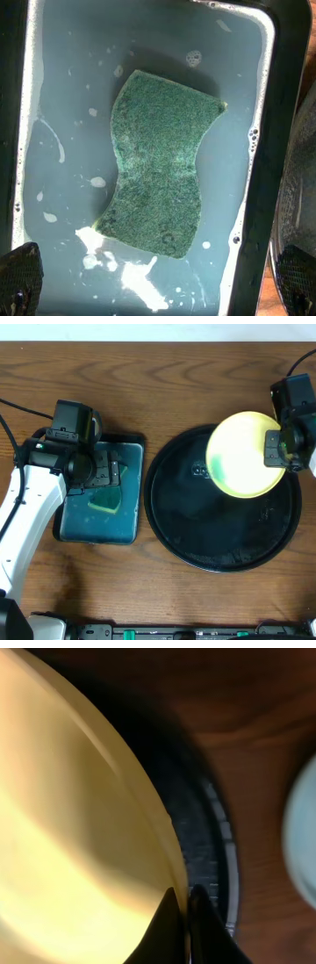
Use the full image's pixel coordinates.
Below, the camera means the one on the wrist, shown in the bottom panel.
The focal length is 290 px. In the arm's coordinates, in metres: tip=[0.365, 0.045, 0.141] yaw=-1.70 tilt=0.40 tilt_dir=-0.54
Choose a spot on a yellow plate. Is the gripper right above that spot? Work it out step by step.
Yellow plate: at (14, 824)
Going straight down, the gripper lands at: (150, 835)
Error right in the image: about -0.070 m
Error up in the image: about 0.022 m
Image right, in the arm's axes = (cos(yaw), sin(yaw)) = (cos(-1.70), sin(-1.70)) = (-0.129, -0.992)
Image up, in the arm's axes = (-sin(yaw), cos(yaw)) = (0.992, -0.129)
Move = error right * image right + error up * image up = -0.070 * (-0.129, -0.992) + 0.022 * (0.992, -0.129) = (0.031, 0.067) m
Goal = tip + move = (0.365, 0.045) + (0.031, 0.067) = (0.396, 0.112) m
Distance to move = sqrt(0.031^2 + 0.067^2) = 0.074 m
Lined up (within 0.02 m)? 0.074 >= 0.02, so no
